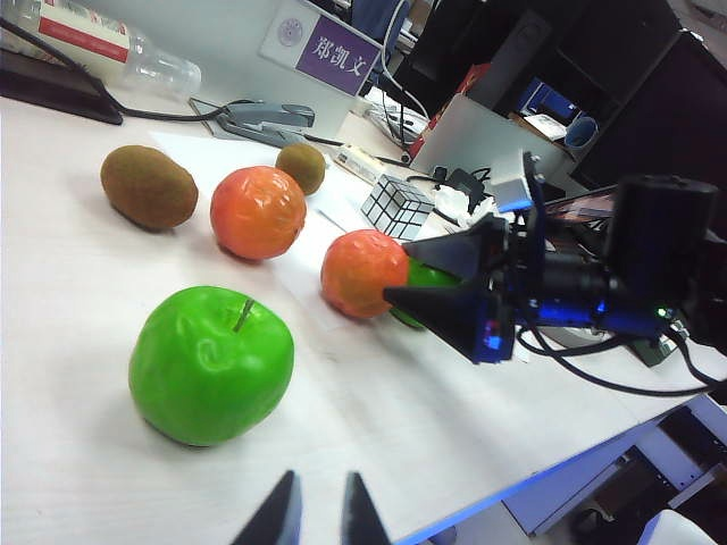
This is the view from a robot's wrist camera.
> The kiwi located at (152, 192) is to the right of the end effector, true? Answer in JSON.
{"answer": false}
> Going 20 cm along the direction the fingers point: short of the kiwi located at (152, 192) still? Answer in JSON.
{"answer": true}
